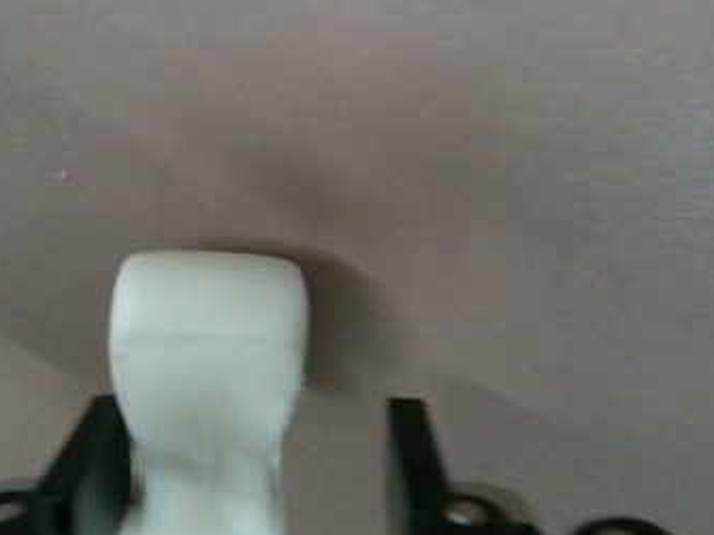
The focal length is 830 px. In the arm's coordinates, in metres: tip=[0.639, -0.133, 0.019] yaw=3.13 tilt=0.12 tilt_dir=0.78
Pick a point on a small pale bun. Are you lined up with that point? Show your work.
Small pale bun: at (205, 367)
Going straight down, the gripper lands at: (255, 472)
Error right in the image ≈ -0.005 m
Error up in the image ≈ 0.029 m
Image right, in the arm's axes = (cos(yaw), sin(yaw)) = (cos(3.13), sin(3.13)) = (-1.000, 0.012)
Image up, in the arm's axes = (-sin(yaw), cos(yaw)) = (-0.012, -1.000)
Move = error right * image right + error up * image up = -0.005 * (-1.000, 0.012) + 0.029 * (-0.012, -1.000) = (0.005, -0.029) m
Goal = tip + move = (0.639, -0.133) + (0.005, -0.029) = (0.644, -0.162) m
Distance to move = sqrt(0.005^2 + (-0.029)^2) = 0.029 m
Lined up (within 0.02 m)? 0.029 >= 0.02, so no
